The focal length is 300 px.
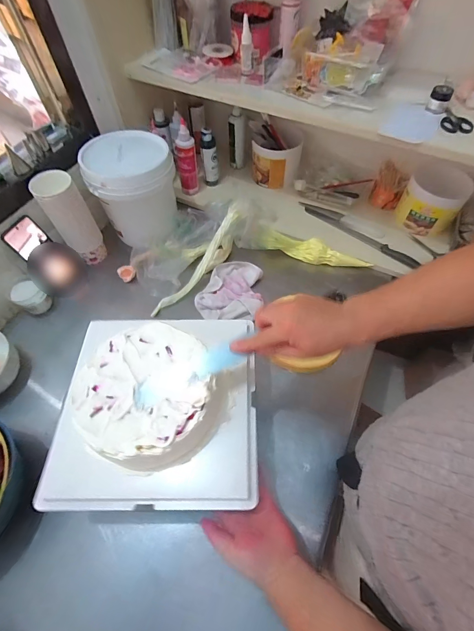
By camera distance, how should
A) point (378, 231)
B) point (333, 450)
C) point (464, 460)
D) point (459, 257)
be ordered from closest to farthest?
1. point (464, 460)
2. point (459, 257)
3. point (333, 450)
4. point (378, 231)

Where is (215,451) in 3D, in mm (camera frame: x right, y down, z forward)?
(-29, 187, 393)

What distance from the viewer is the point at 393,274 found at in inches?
29.62

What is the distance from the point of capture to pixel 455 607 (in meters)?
0.165

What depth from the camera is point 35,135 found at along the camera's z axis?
67.8 cm

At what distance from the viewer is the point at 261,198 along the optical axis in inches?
34.32

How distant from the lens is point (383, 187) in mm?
850

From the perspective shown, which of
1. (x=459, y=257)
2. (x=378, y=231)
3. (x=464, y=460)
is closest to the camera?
(x=464, y=460)

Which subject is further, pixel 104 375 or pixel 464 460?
pixel 104 375

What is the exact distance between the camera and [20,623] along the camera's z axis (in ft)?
1.347

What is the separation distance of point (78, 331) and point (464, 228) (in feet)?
3.383

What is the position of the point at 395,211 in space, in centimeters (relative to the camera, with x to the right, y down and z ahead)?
(44.1, -28.6, 83.8)

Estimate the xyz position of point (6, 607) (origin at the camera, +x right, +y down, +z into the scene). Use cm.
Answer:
(-34.3, 43.6, 42.2)

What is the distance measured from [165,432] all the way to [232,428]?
0.101m

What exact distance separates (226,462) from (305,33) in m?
0.873

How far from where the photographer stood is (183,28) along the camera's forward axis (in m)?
0.773

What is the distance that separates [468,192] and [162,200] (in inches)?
30.56

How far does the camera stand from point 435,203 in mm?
735

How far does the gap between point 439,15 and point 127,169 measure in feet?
2.341

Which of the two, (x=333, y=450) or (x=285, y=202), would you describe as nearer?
(x=333, y=450)

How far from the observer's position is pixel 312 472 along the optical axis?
501 mm

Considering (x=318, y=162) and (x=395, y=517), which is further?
(x=318, y=162)

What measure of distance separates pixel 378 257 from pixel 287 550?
2.244 ft
